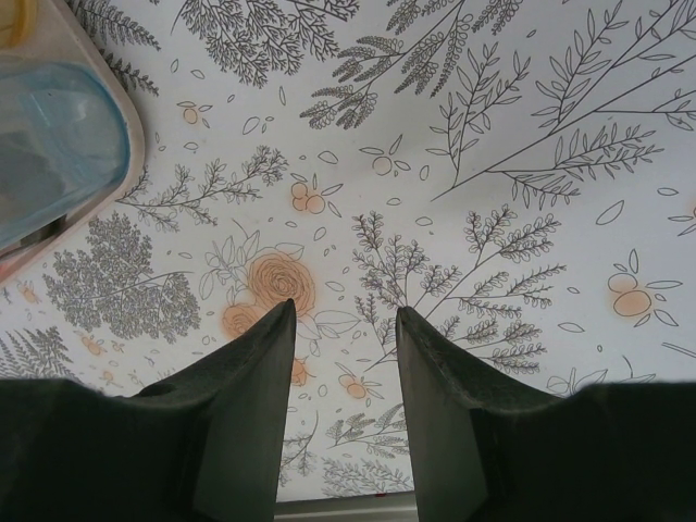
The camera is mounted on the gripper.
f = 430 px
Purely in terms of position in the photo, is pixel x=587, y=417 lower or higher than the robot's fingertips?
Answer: lower
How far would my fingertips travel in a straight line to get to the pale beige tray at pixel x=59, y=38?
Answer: 7.2in
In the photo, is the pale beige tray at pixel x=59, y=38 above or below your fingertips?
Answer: above
